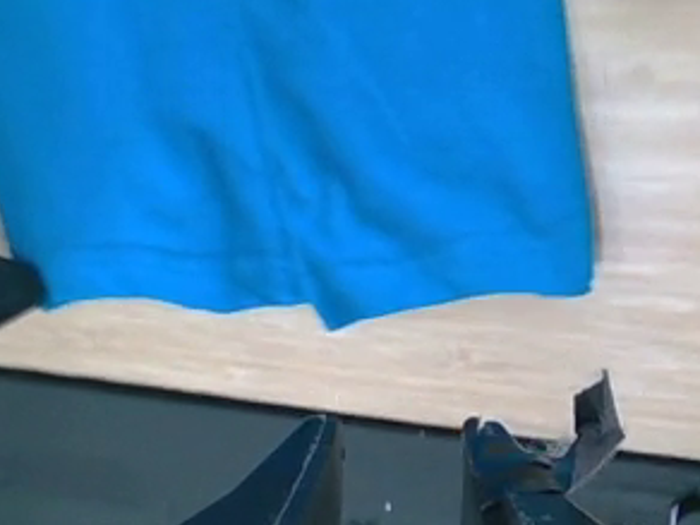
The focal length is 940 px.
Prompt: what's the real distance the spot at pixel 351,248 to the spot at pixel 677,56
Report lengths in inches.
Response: About 4.8 inches

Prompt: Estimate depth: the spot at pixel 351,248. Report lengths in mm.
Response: About 323 millimeters

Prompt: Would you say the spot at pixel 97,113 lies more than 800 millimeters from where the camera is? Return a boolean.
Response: False

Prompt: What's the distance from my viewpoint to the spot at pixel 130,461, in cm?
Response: About 40.7 centimeters

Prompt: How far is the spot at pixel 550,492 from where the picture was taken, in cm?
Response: About 10.5 centimeters

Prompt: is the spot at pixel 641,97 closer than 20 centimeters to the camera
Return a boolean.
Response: False

